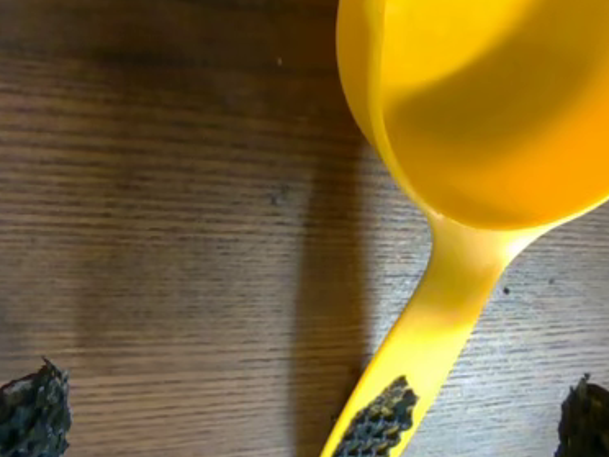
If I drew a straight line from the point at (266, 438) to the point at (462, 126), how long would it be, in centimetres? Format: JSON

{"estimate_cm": 8.5}

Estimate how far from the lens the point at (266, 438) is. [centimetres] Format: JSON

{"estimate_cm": 12.9}

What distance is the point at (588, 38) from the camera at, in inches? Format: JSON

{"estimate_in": 3.9}

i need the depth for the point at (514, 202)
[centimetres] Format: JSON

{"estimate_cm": 9.5}

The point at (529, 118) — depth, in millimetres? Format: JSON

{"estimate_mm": 102}

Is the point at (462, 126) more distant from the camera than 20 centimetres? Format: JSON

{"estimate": false}

